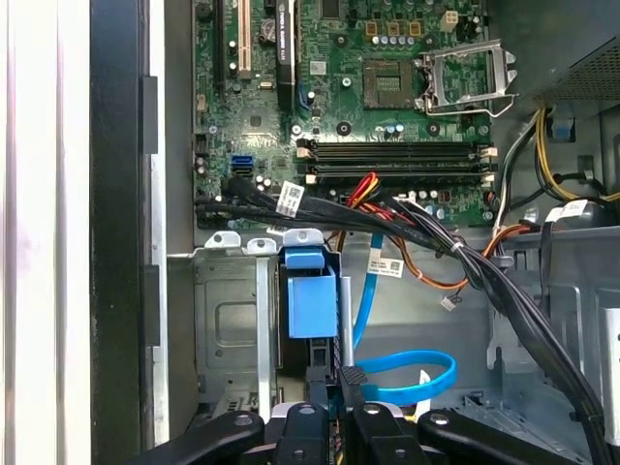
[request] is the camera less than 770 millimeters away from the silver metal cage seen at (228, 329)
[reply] yes
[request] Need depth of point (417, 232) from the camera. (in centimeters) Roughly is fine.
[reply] The camera is 26 centimeters from point (417, 232).
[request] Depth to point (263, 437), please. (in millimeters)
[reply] Roughly 104 millimeters from the viewpoint.
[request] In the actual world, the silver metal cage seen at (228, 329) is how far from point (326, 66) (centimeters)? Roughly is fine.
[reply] Approximately 23 centimeters.
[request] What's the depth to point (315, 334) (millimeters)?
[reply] Its depth is about 165 millimeters.
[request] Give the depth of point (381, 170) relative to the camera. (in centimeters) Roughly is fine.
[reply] I'd estimate 30 centimeters.
